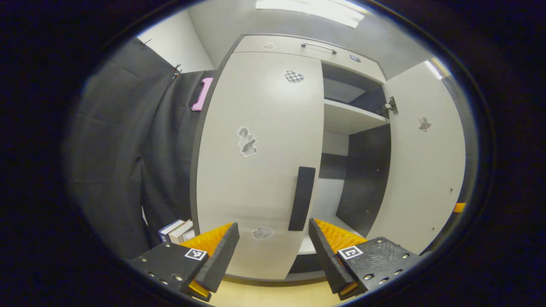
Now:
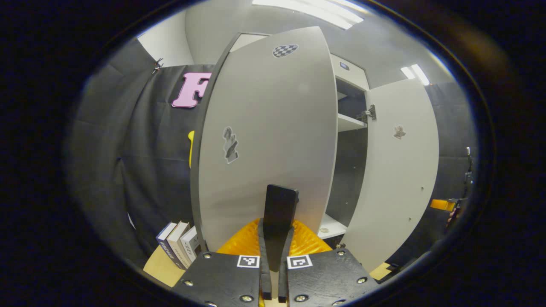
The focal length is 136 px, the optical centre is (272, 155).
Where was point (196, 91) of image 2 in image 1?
hidden
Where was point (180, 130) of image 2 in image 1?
hidden
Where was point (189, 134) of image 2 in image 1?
hidden
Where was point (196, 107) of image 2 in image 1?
hidden
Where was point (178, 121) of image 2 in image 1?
hidden
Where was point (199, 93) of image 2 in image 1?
hidden
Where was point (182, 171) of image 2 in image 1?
hidden
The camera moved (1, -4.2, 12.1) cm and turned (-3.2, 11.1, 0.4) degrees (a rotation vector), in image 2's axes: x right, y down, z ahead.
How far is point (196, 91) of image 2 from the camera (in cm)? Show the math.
Match in image 1: hidden, so can't triangulate
Depth ≈ 61.1 cm
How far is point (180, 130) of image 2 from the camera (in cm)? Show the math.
Match in image 1: hidden, so can't triangulate
Depth ≈ 56.7 cm
